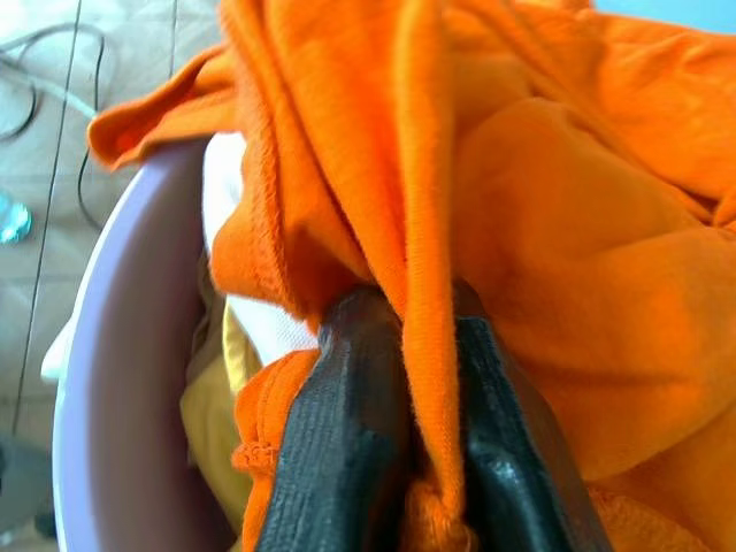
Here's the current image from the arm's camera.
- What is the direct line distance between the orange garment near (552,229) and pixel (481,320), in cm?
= 4.0
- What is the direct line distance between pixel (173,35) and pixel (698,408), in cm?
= 109.4
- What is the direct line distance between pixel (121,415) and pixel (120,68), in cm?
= 94.8
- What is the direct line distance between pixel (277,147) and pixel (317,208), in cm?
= 1.4
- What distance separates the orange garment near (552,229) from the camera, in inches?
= 3.8
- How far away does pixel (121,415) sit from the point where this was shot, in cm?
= 17.1
